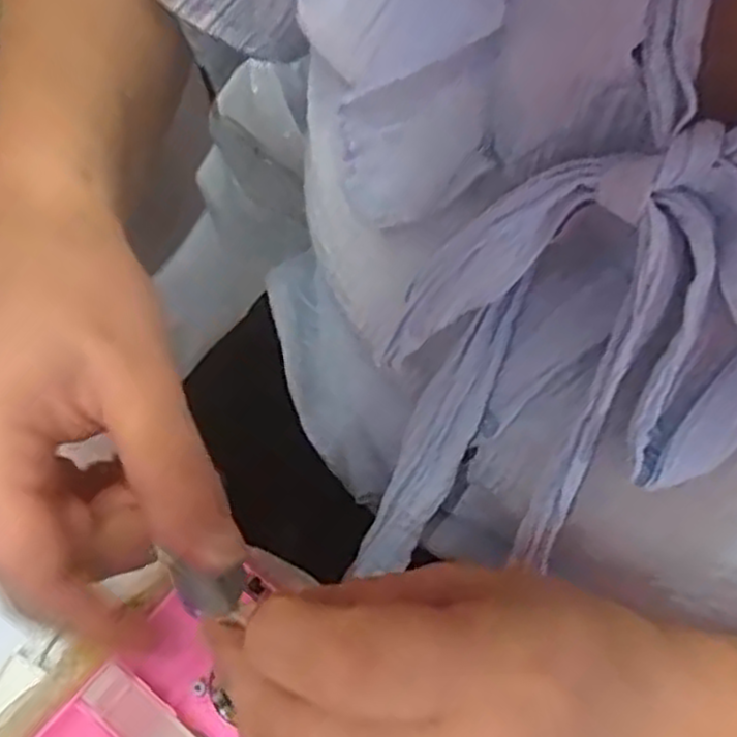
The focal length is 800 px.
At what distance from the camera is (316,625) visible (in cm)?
15.6

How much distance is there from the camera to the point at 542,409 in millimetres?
266

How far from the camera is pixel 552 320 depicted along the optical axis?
25.2 centimetres

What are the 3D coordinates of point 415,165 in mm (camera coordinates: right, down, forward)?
(11, -56, 240)

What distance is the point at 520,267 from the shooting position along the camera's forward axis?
0.221 meters

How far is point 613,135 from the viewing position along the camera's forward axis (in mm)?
220

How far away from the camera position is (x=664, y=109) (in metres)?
0.202

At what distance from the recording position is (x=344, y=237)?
0.958 ft

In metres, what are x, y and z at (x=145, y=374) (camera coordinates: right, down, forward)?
(-0.057, 0.002, 0.197)

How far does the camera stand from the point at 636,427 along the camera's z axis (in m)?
0.237

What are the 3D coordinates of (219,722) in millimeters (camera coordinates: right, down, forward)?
(-50, 118, 253)

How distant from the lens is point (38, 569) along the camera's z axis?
0.588ft

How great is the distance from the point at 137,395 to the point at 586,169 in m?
0.121
